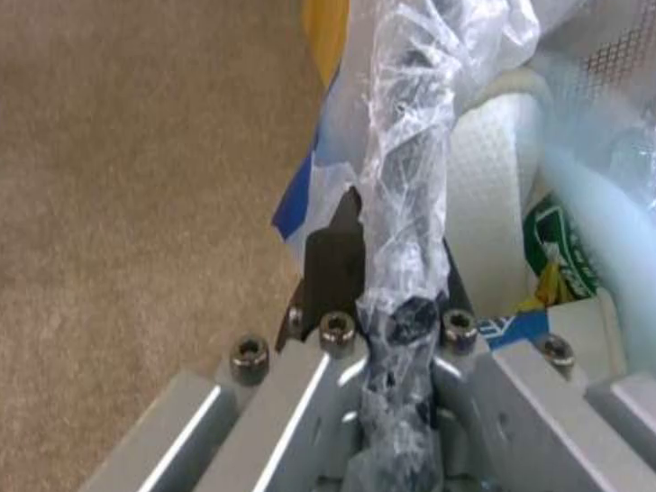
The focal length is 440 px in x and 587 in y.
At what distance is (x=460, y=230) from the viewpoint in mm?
213

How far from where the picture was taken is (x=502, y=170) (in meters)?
0.213

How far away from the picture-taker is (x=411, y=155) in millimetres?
111

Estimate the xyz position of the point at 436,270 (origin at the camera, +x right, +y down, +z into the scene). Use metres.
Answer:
(0.027, 0.005, 0.110)

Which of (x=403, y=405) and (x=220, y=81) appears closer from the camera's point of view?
(x=403, y=405)

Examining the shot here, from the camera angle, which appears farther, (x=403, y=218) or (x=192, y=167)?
(x=192, y=167)

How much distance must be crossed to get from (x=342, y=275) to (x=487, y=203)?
0.123m

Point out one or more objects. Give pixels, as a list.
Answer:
- green-and-white label (559, 246)

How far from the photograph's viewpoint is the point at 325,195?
172 mm

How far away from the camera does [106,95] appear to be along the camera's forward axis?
24.25 inches

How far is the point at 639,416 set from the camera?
76 millimetres

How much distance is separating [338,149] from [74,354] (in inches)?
16.09

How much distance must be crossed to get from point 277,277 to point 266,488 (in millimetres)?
475

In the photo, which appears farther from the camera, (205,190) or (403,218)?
(205,190)

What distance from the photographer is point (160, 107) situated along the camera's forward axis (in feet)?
2.045

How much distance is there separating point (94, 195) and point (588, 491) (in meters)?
0.583

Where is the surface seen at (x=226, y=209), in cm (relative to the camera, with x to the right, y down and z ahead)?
(-13.1, -3.6, 57.1)

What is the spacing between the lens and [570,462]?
0.230 feet
